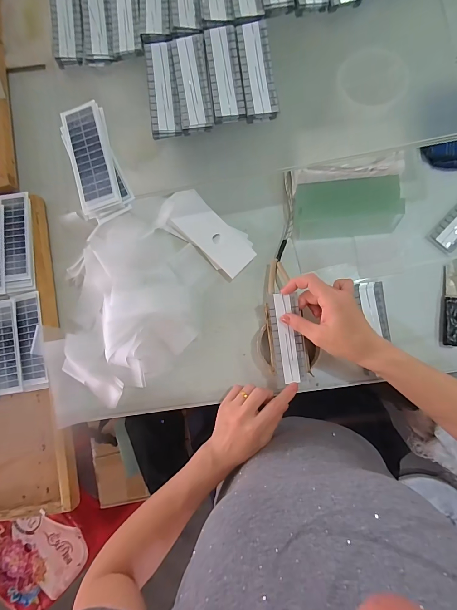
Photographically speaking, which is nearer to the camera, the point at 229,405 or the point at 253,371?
the point at 229,405

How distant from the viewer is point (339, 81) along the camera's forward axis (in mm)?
404

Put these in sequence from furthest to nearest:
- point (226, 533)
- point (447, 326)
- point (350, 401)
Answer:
point (350, 401)
point (447, 326)
point (226, 533)

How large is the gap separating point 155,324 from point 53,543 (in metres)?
0.76

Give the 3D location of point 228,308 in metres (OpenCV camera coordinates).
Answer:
(0.000, 0.006, 0.469)

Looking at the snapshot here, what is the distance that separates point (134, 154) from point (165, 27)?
17.3cm

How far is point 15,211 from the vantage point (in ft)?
1.62

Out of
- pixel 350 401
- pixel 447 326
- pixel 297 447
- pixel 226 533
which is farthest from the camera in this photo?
pixel 350 401

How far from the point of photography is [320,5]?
1.314 ft

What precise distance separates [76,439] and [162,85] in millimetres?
786

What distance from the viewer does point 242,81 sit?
398 mm

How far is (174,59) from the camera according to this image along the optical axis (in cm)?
41.4

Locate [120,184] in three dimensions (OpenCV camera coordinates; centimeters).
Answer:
(-14.4, -15.9, 40.2)

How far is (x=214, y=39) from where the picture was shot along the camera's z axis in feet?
1.34

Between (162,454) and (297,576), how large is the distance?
560 millimetres

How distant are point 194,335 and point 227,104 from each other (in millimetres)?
318

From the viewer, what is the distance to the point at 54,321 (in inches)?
19.00

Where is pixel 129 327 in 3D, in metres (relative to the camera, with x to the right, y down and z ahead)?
(-0.144, 0.033, 0.435)

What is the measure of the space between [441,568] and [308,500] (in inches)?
3.91

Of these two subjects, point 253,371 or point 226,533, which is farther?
point 253,371

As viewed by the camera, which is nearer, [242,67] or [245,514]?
[245,514]

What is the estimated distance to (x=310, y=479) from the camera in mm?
293

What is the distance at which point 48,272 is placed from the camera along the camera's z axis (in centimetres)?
49.3
